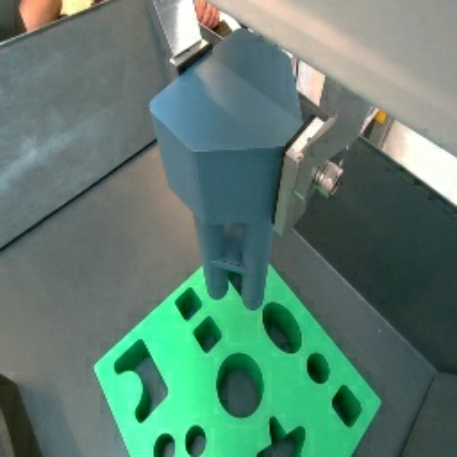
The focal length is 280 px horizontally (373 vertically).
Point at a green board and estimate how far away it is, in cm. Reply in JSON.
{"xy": [306, 393], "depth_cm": 30.1}
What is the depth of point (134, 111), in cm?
52.8
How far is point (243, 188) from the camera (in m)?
0.126
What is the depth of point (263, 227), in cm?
15.5
